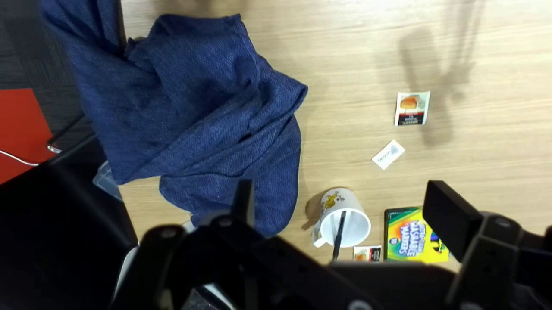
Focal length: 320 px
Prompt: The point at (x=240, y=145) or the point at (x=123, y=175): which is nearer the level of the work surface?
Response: The point at (x=123, y=175).

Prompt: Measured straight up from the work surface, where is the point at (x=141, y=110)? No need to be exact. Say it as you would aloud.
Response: Five centimetres.

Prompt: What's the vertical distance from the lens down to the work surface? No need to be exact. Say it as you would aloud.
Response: Fifty-five centimetres.

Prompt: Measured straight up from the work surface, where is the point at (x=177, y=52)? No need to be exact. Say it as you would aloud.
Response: Seven centimetres.

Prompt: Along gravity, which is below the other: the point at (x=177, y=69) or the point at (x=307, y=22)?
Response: The point at (x=307, y=22).

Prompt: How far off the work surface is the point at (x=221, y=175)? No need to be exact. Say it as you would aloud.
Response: Seven centimetres.

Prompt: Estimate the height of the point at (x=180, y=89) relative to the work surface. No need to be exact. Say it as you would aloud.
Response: Eight centimetres.

